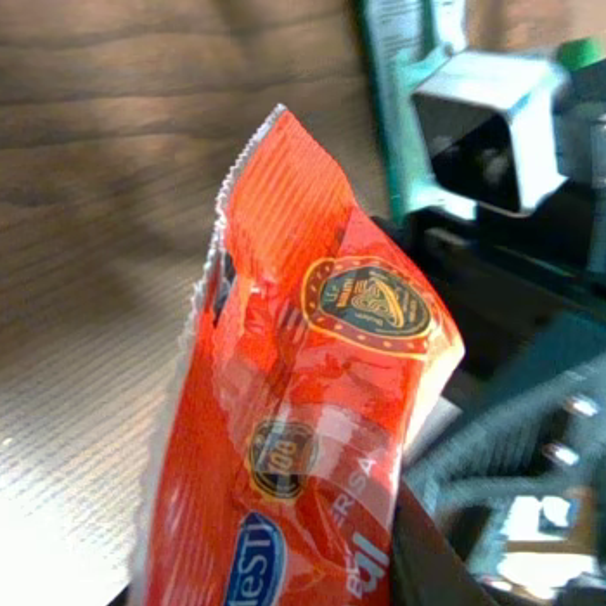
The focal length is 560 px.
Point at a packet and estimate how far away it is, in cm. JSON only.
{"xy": [326, 345], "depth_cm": 8.6}
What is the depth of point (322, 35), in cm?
31.6
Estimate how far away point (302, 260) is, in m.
0.095
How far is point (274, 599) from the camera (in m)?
0.066
